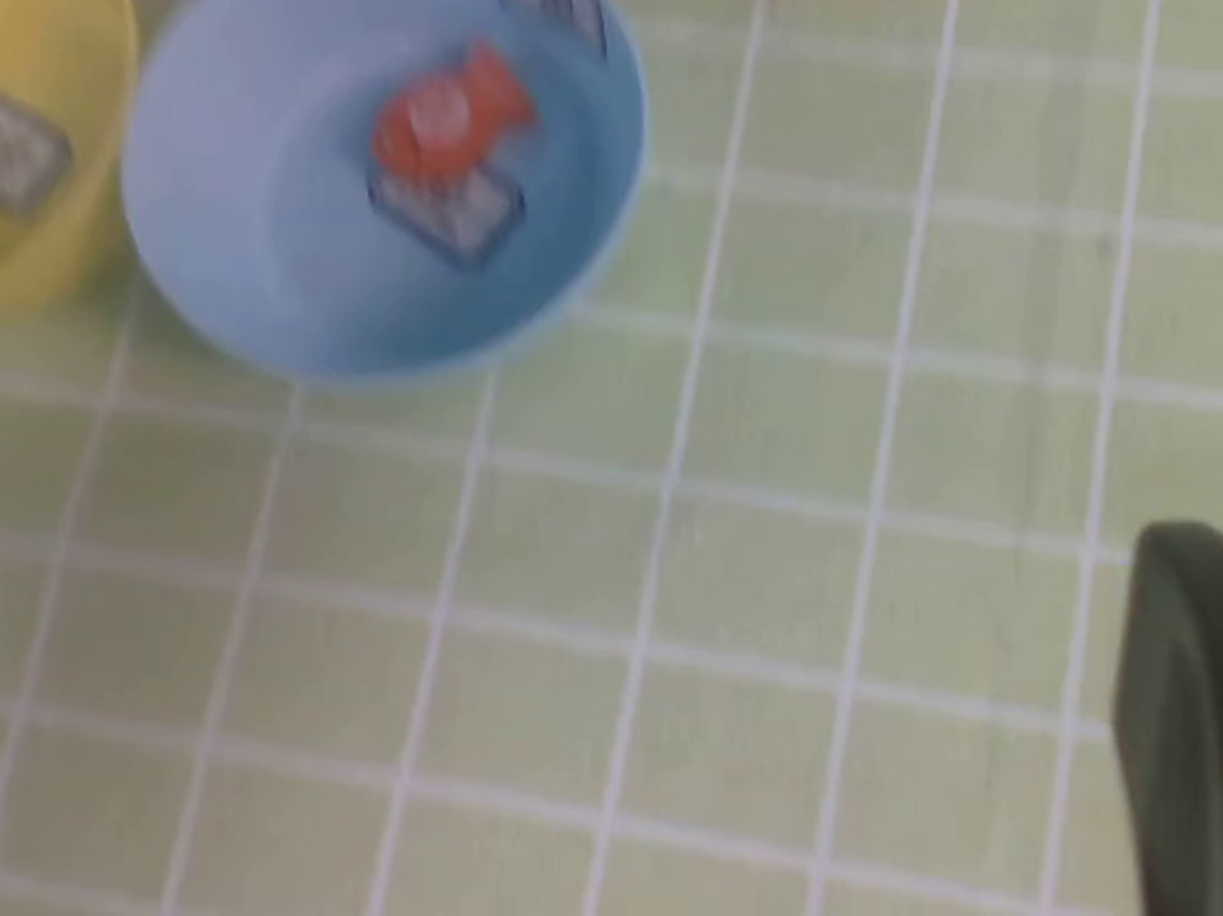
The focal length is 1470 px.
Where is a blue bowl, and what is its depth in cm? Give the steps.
Location: (276, 235)
Edge pixels: (122, 186), (644, 102)
Span in the image = √((644 - 122)² + (186 - 102)²) = 529 px
True span ≈ 12.7 cm
Depth = focal length · true span / span in the image = 1470 · 12.7 / 529 = 35.3 cm
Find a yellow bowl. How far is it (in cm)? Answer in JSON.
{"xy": [20, 25], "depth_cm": 39.4}
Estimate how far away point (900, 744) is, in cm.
32.6
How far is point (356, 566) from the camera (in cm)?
35.6
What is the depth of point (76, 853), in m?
0.35
